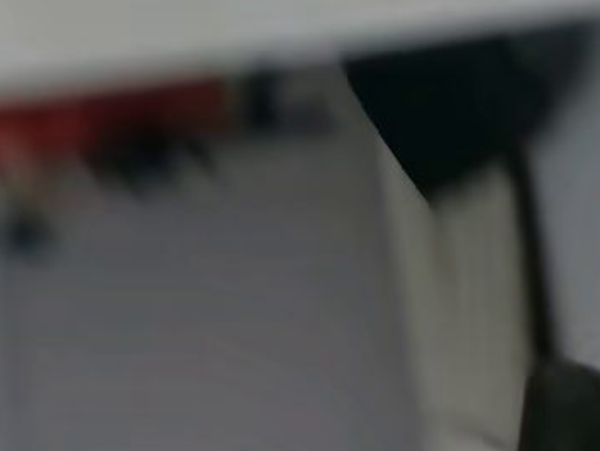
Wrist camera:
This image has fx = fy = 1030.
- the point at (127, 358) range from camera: 1.505 m
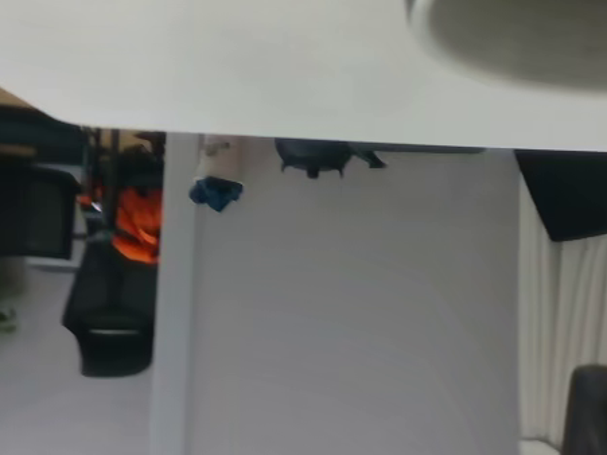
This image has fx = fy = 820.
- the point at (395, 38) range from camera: 0.422 m
